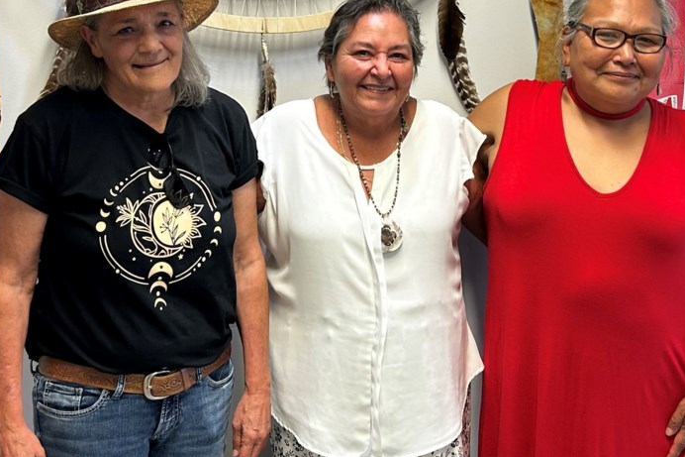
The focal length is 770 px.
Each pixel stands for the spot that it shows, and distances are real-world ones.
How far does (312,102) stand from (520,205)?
45 cm

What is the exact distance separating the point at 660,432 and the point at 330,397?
653 millimetres

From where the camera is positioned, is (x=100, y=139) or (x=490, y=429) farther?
(x=490, y=429)

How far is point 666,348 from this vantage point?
148cm

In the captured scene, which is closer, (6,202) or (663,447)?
(6,202)

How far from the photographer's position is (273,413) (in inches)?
60.2

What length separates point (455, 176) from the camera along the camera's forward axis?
1501mm

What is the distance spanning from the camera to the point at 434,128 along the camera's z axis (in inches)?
59.4

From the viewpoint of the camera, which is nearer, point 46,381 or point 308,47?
point 46,381

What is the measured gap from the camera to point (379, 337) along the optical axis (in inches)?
56.6

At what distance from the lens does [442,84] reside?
1.73 meters

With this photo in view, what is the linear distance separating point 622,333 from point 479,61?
67 cm

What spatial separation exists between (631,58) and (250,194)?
0.74 metres

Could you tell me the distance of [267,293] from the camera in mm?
1473

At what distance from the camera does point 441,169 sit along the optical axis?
1.49m

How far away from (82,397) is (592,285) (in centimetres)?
92

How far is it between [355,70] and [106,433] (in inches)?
29.6

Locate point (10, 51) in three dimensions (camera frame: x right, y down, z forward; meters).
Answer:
(-0.69, -0.37, 1.61)

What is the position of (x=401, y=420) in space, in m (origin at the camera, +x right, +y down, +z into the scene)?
(0.11, 0.36, 1.45)

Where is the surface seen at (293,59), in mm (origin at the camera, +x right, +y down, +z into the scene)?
(-108, -370, 1695)

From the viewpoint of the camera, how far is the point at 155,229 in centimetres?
126
